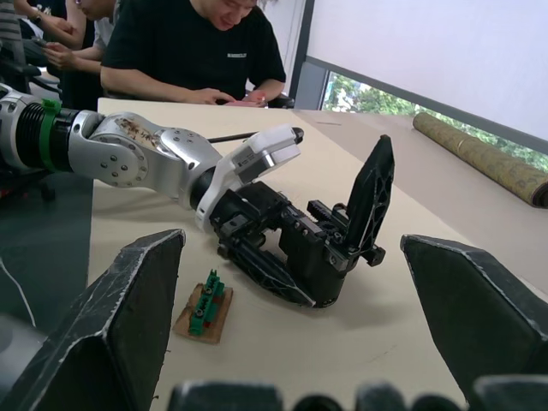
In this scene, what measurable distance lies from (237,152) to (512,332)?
201 millimetres

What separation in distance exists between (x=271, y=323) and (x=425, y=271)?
161 millimetres

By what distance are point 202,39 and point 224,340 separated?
2.918ft

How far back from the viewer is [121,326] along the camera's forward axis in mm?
61

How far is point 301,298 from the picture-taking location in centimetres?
24.5

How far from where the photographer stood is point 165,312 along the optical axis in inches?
3.33

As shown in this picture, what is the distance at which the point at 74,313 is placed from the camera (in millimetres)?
61

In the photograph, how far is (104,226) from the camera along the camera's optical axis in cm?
29.7

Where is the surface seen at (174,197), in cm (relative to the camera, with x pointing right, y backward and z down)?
(-9.1, -30.3, -0.7)

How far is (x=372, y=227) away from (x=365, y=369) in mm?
89

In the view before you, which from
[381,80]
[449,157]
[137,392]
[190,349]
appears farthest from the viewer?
[381,80]

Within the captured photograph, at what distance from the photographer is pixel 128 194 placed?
13.64 inches

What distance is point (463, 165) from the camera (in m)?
0.59

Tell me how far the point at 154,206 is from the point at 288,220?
0.16 meters

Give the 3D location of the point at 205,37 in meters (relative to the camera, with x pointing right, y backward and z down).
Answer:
(-0.190, -0.904, -0.459)

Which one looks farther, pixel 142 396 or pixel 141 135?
pixel 141 135

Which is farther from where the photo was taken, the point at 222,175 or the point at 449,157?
the point at 449,157

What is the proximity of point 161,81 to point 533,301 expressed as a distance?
3.241ft

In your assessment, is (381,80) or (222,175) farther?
(381,80)

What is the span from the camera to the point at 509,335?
0.206 ft

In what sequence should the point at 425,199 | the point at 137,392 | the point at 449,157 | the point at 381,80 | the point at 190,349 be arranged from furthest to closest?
1. the point at 381,80
2. the point at 449,157
3. the point at 425,199
4. the point at 190,349
5. the point at 137,392

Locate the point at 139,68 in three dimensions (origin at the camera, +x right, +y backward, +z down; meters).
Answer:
(-0.366, -0.901, -0.371)

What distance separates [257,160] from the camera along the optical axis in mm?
235
